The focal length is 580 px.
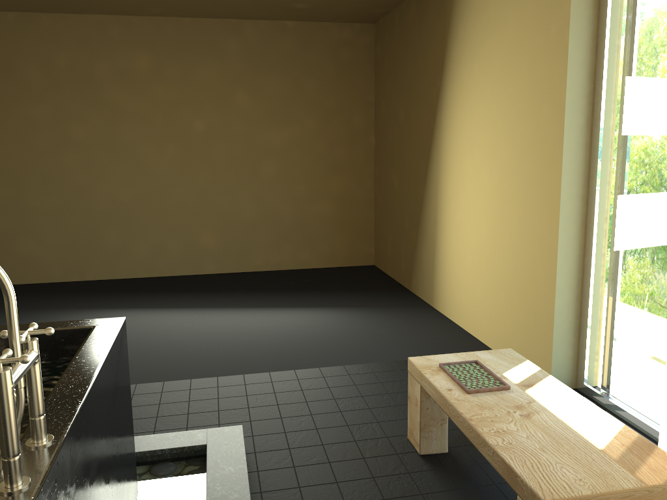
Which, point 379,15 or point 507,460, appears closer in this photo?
point 507,460

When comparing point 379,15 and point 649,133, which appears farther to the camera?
point 379,15

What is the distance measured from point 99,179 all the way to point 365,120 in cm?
287

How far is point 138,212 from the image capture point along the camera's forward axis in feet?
19.8

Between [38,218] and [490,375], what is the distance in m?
5.06

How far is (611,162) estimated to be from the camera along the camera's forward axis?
114 inches

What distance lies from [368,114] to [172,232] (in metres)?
2.49

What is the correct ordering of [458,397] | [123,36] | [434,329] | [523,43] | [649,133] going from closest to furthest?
1. [458,397]
2. [649,133]
3. [523,43]
4. [434,329]
5. [123,36]

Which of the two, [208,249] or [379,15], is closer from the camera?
[379,15]

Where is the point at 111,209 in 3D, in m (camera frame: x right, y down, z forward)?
(-2.30, -0.32, 5.98)

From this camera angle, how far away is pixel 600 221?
300 centimetres

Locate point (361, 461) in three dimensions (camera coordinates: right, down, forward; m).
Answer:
(0.12, 0.96, 2.52)

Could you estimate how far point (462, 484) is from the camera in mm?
2338

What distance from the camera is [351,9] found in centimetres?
557

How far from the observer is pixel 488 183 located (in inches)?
151

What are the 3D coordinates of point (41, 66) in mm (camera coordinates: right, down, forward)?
(-2851, -1704, 5637)

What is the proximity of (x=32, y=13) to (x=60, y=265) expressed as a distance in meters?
2.47

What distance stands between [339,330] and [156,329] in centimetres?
139

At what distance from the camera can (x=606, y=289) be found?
2.98 meters

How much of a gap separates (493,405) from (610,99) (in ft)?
5.57

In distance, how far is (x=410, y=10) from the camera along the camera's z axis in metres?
5.12

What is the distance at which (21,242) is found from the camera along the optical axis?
19.2ft

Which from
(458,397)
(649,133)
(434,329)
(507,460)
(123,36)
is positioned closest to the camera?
(507,460)
